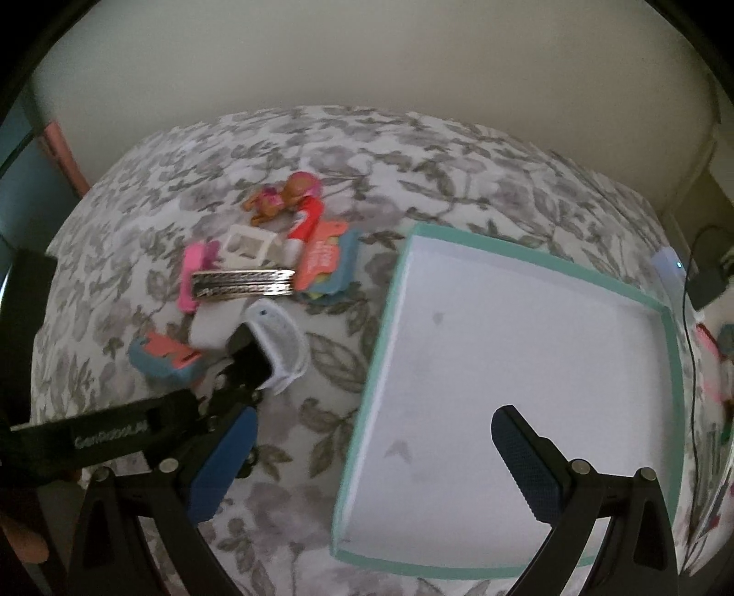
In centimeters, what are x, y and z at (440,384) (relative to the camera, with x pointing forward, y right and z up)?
(18.0, 4.5, -4.1)

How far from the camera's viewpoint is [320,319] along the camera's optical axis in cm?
20.6

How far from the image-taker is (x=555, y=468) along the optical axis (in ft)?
0.197

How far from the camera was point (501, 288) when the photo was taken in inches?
8.34

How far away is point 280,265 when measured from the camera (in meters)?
0.218

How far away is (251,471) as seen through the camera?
0.157m

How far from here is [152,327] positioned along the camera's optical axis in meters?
0.206

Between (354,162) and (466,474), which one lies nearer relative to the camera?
(466,474)

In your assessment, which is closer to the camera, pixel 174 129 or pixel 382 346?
pixel 382 346

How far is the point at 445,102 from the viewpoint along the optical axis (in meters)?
0.363

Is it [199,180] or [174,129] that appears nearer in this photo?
[199,180]

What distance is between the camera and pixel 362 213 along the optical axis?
0.835 ft

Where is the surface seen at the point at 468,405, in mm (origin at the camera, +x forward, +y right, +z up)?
(173, 63, -54)

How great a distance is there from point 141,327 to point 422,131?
0.425 metres

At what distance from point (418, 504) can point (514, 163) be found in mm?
399

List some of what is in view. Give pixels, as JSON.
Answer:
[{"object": "tray", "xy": [399, 284]}, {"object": "white watch", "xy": [280, 349]}]

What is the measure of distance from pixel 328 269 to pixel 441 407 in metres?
0.125

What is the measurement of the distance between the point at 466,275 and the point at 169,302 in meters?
0.269
